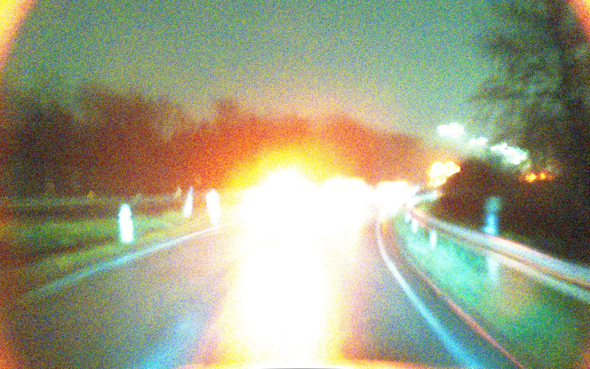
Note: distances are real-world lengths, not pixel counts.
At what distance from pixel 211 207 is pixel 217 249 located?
27.7ft

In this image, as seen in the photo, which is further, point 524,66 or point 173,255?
point 524,66

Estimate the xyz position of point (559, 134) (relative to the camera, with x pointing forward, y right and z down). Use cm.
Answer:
(1033, 540, -93)

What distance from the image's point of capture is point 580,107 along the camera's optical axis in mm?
8096

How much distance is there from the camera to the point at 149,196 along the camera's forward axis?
3054cm

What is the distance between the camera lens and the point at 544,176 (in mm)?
10110

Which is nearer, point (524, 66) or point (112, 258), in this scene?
point (112, 258)

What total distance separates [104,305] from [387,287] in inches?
153

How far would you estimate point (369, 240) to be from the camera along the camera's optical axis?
12603 mm

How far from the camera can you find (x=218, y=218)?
19.2m

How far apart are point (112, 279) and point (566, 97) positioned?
27262 mm

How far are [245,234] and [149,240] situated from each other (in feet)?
8.44

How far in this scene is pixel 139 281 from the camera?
24.4 ft

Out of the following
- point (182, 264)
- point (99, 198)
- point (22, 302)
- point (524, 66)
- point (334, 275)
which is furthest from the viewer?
point (524, 66)

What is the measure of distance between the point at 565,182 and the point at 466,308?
4.16 m

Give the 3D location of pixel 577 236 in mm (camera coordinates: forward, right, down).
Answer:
(7990, 4472, 845)

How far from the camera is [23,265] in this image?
363 inches

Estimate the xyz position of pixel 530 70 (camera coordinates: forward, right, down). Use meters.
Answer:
(29.21, 13.56, -6.22)

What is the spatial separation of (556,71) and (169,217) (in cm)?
2481

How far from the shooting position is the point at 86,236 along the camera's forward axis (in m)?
14.6

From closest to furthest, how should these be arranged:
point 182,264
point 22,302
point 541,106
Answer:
point 22,302 → point 182,264 → point 541,106

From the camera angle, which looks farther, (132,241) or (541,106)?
(541,106)

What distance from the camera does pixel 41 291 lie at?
6829mm
